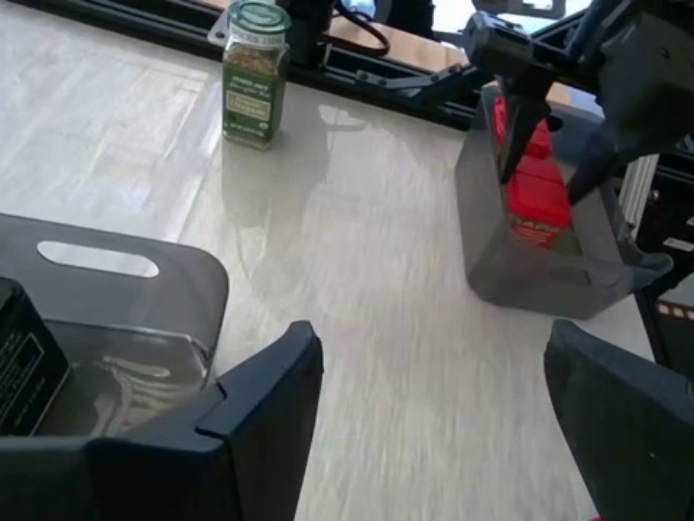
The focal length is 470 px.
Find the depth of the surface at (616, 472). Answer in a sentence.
The surface at (616, 472) sits about 2.9in away.
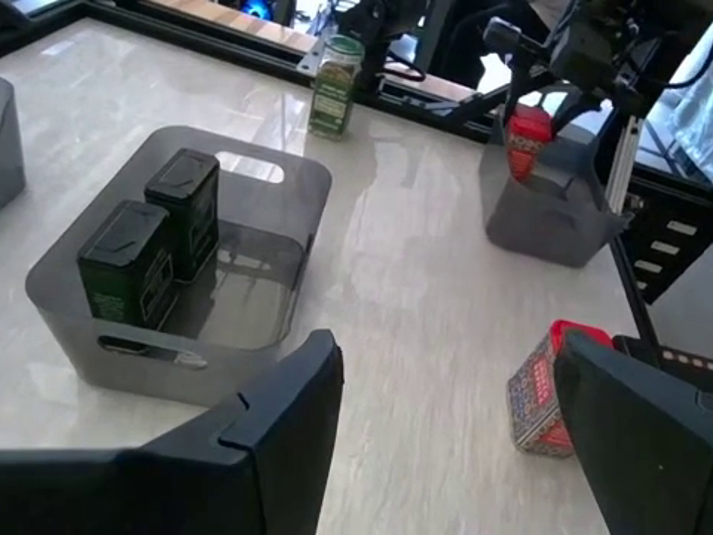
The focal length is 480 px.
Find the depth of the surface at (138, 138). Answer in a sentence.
The surface at (138, 138) sits about 20.0in away.
